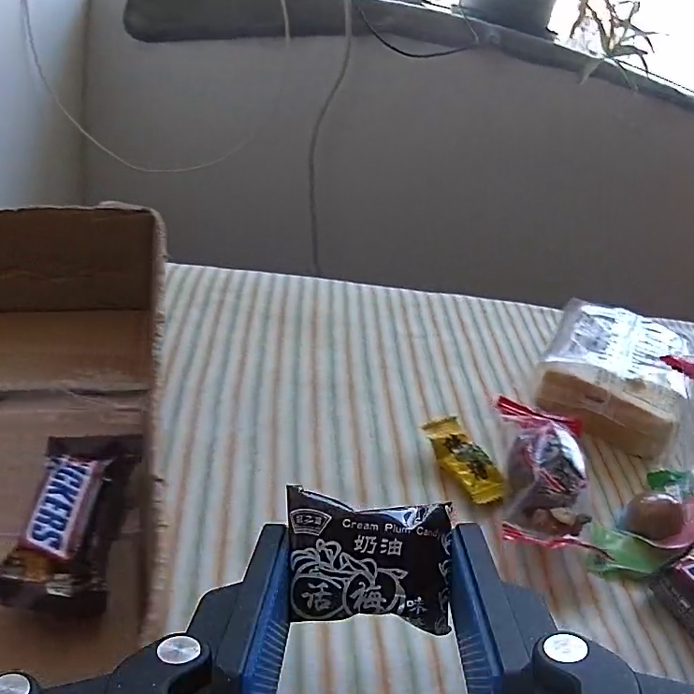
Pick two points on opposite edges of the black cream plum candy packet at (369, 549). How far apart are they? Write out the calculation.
True size ≈ 2.2 cm
Edges: (363, 615), (374, 509)
Size in the image = √((374 − 363)² + (615 − 509)²) = 107 px
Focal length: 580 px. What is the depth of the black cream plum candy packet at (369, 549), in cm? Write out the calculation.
Distance from the camera = focal length × true size / size in the image = 580 × 2.2 / 107 = 11.9 cm
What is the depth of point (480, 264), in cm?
75.8
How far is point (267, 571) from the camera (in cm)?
10.1
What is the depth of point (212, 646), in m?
0.082
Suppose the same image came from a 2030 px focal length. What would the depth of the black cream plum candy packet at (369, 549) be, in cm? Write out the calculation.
Distance from the camera = focal length × true size / size in the image = 2030 × 2.2 / 107 = 41.7 cm
